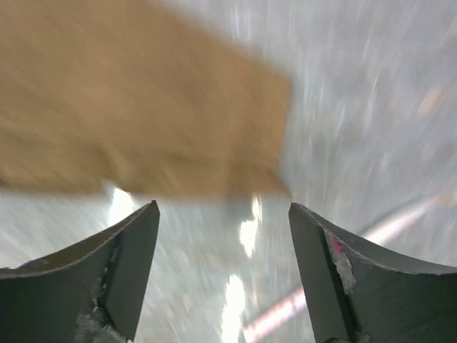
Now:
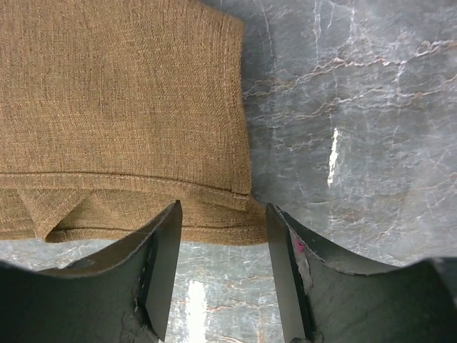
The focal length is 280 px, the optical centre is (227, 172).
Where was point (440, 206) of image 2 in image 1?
[361, 187]
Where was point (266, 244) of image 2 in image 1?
[268, 208]
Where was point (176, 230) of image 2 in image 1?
on the gripper
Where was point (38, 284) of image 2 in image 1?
on the gripper
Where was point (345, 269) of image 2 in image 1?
on the gripper
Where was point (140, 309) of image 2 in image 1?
on the gripper
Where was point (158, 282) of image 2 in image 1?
on the gripper
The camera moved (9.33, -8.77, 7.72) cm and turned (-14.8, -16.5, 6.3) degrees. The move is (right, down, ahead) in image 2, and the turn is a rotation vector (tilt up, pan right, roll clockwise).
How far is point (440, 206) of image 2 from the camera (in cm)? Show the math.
Match in image 1: (361, 187)
Lens distortion: small
Without the rotation = (361, 187) rotated by (14.8, 16.5, -6.3) degrees = (483, 85)
Disparity in y = 85 - 206 = -121 px
Pixels from centre = 85 - 172 = -87 px
Depth = (focal length * move down - pixels from centre * move ahead) / disparity = (280 * (-8.77) - (-87) * 7.72) / (-121) = (-2455.6 - (-671.64)) / (-121) = -1783.96 / (-121) = 14.7 cm
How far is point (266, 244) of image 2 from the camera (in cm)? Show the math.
Match in image 1: (268, 208)
Lens distortion: small
Without the rotation = (268, 208) rotated by (14.8, 16.5, -6.3) degrees = (357, 125)
Disparity in y = 125 - 244 = -119 px
Pixels from centre = 125 - 172 = -47 px
Depth = (focal length * move down - pixels from centre * move ahead) / disparity = (280 * (-8.77) - (-47) * 7.72) / (-119) = (-2455.6 - (-362.84)) / (-119) = -2092.76 / (-119) = 17.6 cm
